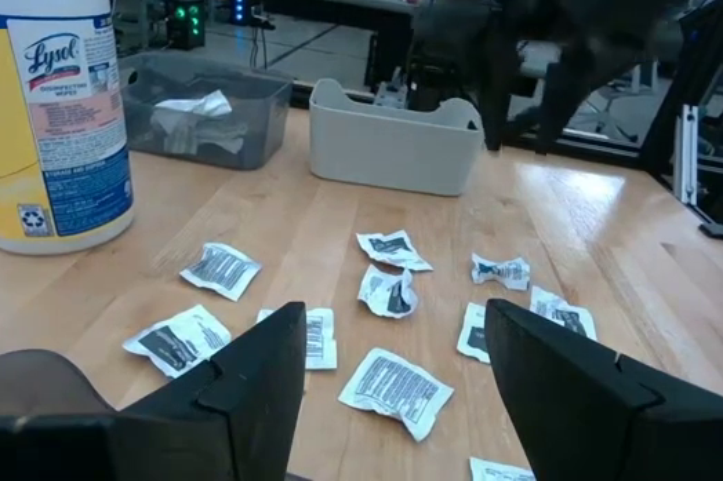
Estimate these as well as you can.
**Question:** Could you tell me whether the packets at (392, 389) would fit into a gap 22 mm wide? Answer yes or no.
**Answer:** No

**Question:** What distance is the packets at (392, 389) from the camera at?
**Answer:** 0.261 m or so.

